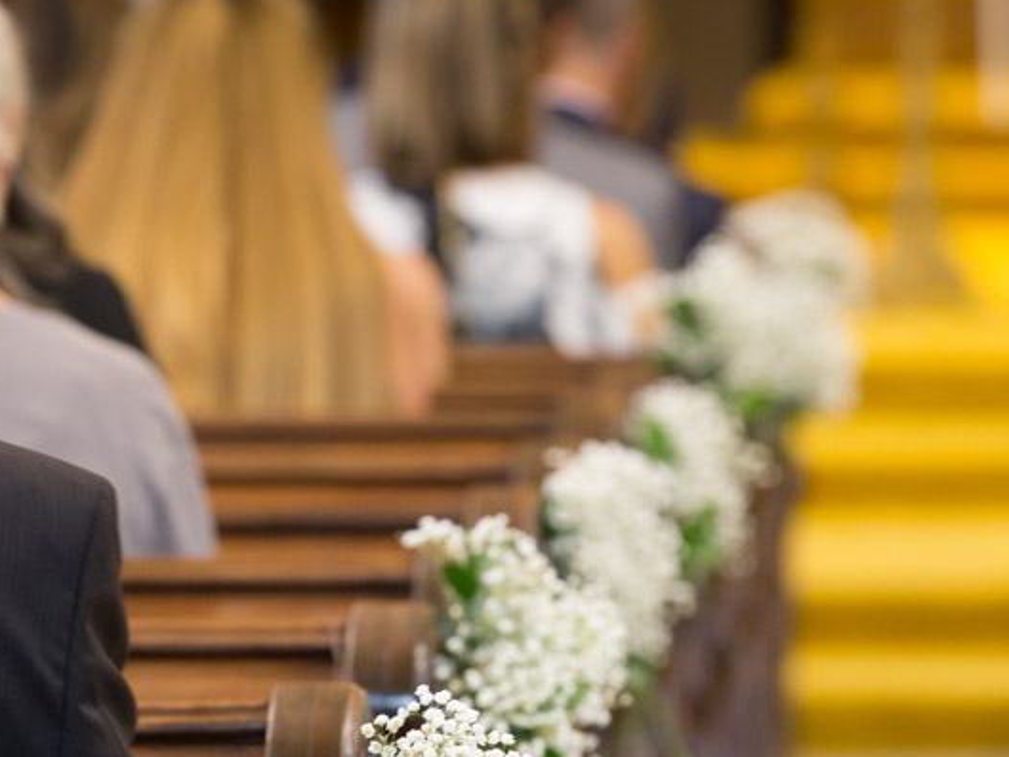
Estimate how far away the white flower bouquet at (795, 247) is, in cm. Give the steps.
Opposite edges: (724, 218), (869, 286)
True span ~ 34.0 cm
Span in pixels = sqrt((869 - 724)**2 + (286 - 218)**2) = 160 px
Focal length ~ 5330 px
Distance from the camera = focal length * true span / span in pixels = 5330 * 34.0 / 160 = 1132.6 cm
